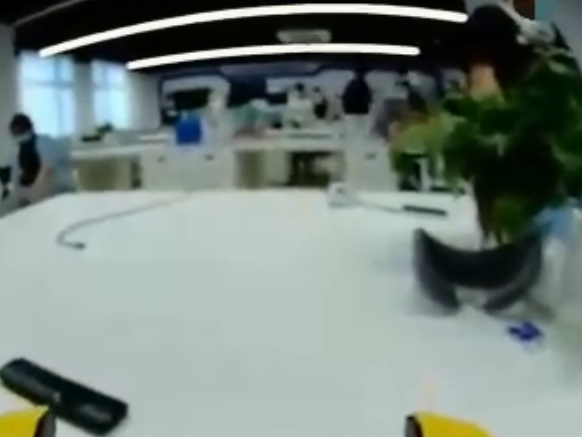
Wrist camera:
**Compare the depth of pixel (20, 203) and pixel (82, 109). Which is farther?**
pixel (82, 109)

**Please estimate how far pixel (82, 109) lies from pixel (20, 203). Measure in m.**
about 3.00 metres

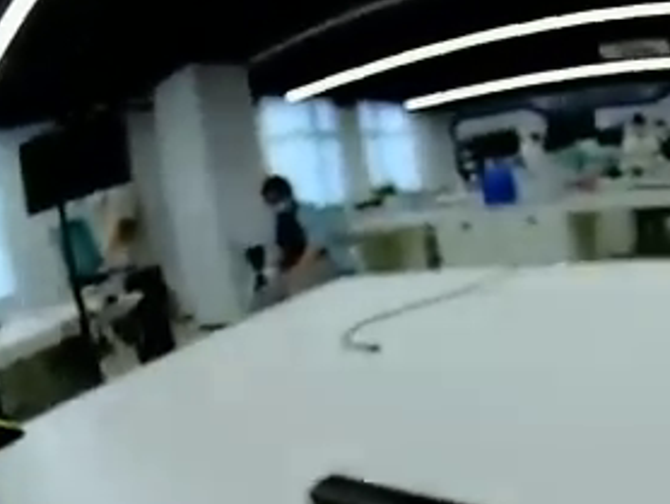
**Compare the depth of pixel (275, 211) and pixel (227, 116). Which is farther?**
pixel (227, 116)

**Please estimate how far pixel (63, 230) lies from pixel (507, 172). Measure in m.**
about 2.75 metres

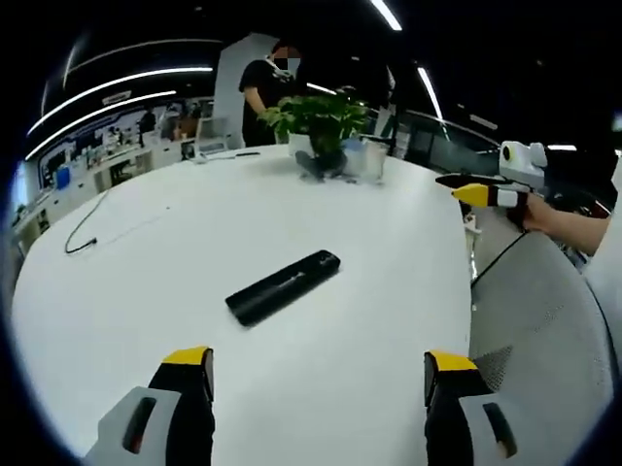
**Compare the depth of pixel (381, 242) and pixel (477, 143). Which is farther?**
pixel (477, 143)

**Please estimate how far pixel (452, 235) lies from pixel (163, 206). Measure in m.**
about 0.69 metres

